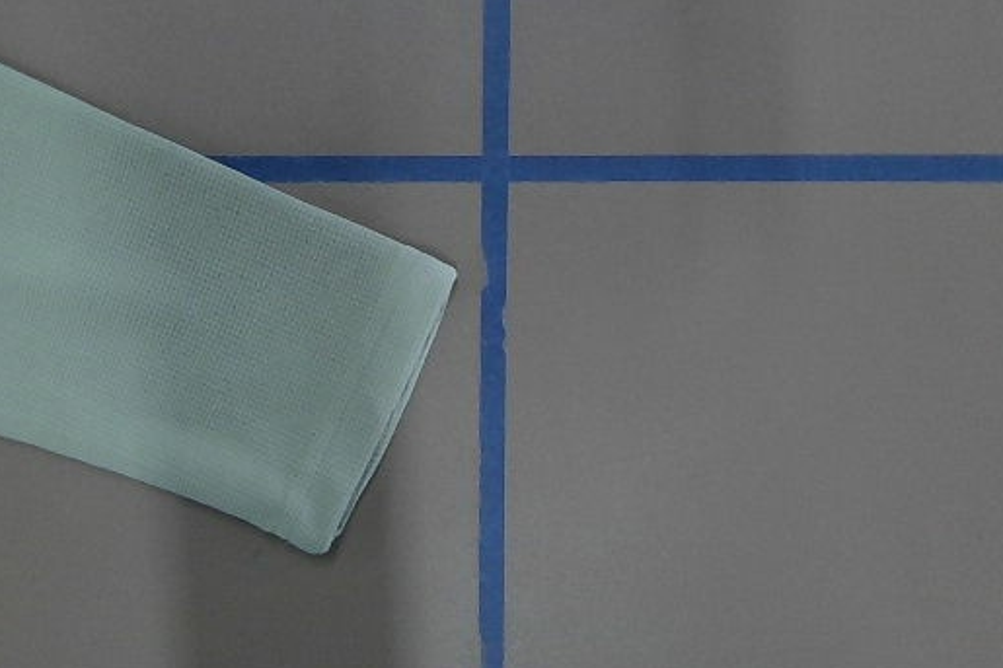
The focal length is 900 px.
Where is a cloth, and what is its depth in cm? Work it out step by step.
Position in the image: (86, 293)
Opposite edges: (27, 441), (163, 141)
Size in pixels = √((163 - 27)² + (441 - 141)²) = 329 px
Real size ≈ 13.0 cm
Distance from the camera = focal length × real size / size in pixels = 900 × 13.0 / 329 = 35.6 cm
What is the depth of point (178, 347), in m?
0.351
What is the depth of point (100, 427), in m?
0.354
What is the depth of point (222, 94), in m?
0.343
